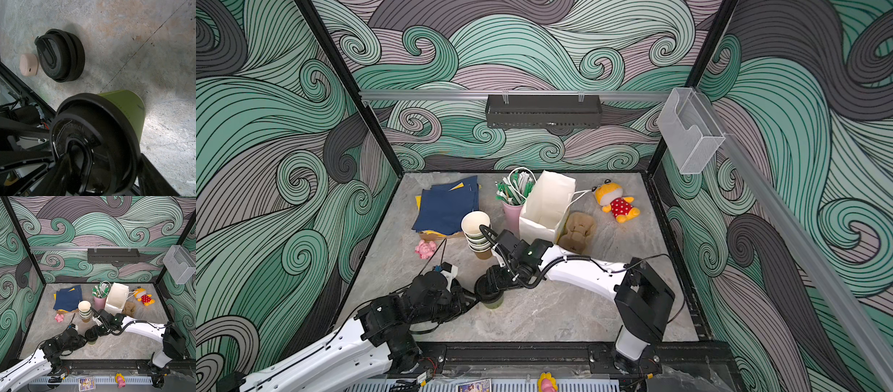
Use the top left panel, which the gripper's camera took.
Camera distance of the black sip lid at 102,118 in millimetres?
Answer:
Looks like 76 millimetres.
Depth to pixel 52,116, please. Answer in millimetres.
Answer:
The depth is 300 millimetres.
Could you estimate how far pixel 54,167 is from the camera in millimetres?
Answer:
Close to 79 millimetres.
